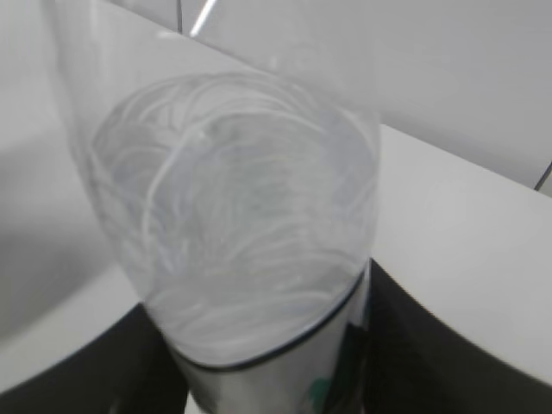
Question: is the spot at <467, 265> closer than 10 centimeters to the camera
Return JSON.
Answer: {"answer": false}

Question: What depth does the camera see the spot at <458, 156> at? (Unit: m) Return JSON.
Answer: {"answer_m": 0.38}

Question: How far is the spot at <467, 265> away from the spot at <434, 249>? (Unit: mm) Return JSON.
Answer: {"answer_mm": 22}

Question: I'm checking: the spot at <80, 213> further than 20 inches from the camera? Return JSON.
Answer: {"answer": false}

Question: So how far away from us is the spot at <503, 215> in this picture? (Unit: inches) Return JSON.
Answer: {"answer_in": 13}

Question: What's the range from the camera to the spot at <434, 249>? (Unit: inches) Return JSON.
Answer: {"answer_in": 11}

